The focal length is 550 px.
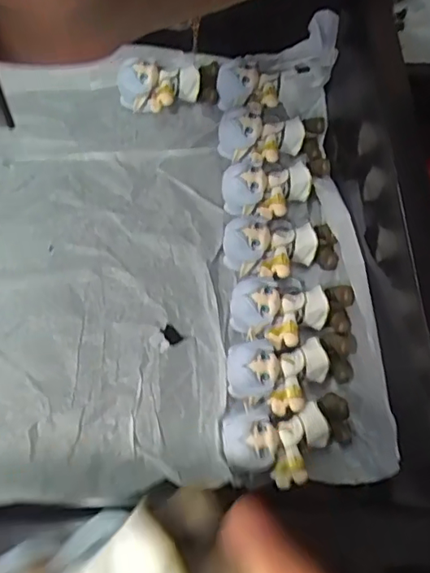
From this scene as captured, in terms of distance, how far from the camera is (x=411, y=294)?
29.2 centimetres

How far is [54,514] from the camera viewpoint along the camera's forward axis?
262mm

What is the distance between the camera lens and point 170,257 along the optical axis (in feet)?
1.047

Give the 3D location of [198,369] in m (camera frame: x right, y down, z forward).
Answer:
(-0.009, 0.044, 0.298)

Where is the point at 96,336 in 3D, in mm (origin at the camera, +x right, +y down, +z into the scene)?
(-64, 27, 299)

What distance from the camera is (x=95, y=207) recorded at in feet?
1.070

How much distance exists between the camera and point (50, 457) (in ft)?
0.911

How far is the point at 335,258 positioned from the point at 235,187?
0.069 m

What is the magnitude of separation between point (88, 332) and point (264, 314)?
3.78 inches

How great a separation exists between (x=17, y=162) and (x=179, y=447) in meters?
0.195

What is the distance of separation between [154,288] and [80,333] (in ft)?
0.156

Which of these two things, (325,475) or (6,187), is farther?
(6,187)

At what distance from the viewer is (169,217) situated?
12.95 inches

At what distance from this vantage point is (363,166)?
0.331 metres

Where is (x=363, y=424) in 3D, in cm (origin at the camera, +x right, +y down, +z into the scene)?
(7.4, 6.9, 28.0)

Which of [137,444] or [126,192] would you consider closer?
[137,444]

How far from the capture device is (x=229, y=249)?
12.15 inches

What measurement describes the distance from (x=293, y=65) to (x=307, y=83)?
2.1 cm

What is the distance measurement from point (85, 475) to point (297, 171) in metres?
0.199

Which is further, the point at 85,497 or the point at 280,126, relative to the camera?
the point at 280,126

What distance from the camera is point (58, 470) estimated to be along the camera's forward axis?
27.3cm
